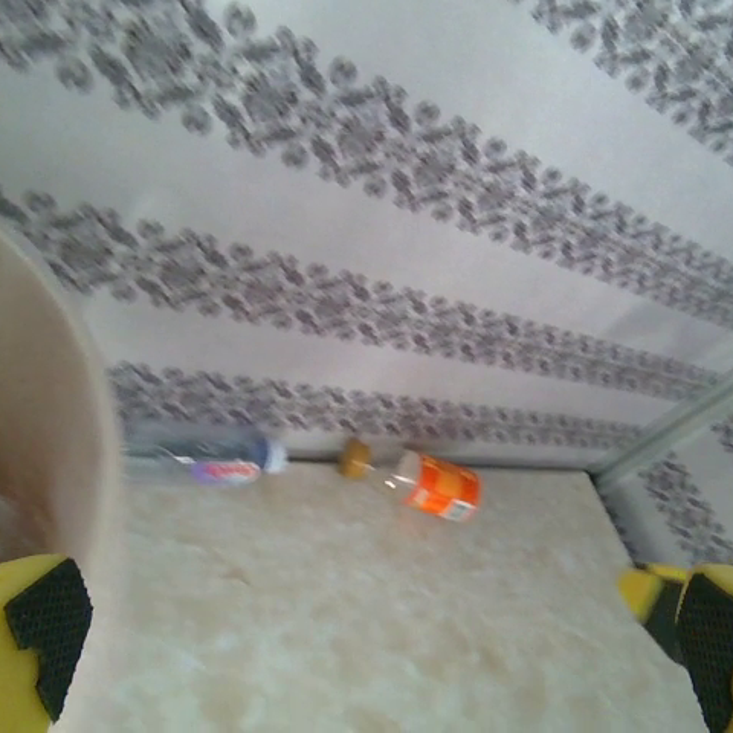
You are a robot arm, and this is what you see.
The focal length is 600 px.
**Question:** Suppose the left side of the image were blacked out. Would the blue-purple label seen at (x=211, y=458) be hidden?
**Answer:** Yes

**Question:** The blue-purple label seen at (x=211, y=458) would fall on which page of a book spread, left or right, if the image is printed as-is?
**Answer:** Left

**Question:** In which direction, left or right, would the cream-white bin seen at (x=5, y=413) travel across the frame if it were brought toward the middle?
**Answer:** Right

